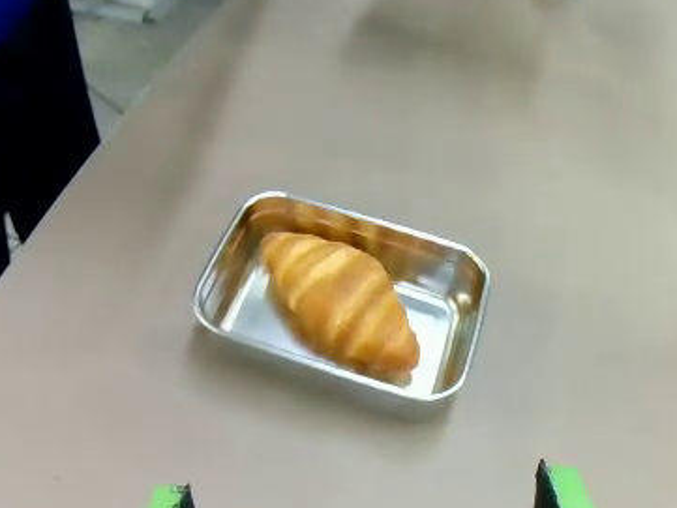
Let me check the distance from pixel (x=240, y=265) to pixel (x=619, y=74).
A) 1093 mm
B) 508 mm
B
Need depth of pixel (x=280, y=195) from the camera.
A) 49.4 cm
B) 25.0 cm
A
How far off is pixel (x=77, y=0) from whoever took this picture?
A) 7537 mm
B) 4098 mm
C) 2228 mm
C
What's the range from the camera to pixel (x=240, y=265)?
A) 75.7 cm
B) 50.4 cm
B
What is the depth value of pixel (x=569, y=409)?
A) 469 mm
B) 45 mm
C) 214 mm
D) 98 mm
A
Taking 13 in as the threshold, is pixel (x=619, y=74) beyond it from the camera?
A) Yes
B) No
A
